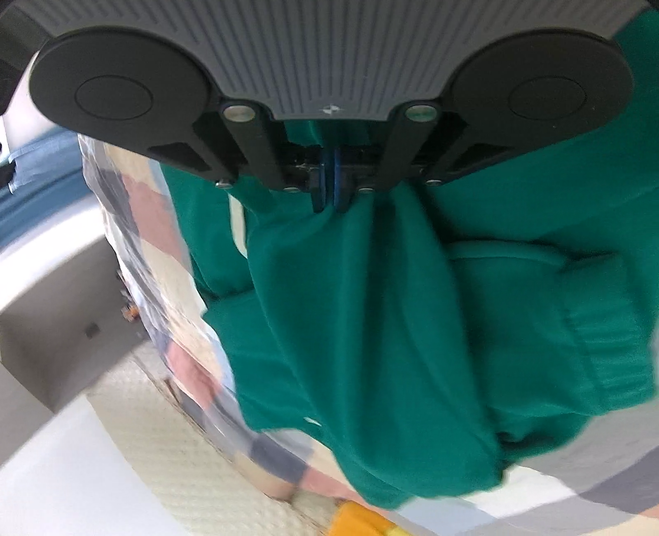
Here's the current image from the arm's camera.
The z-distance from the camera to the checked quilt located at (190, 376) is 849 millimetres.
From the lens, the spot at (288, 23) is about 36 millimetres away.
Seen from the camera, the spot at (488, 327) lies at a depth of 154 millimetres.
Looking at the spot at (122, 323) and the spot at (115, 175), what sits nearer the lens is the spot at (115, 175).
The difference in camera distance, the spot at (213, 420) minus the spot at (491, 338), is 650 millimetres.
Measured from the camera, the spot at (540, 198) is 111 millimetres away.
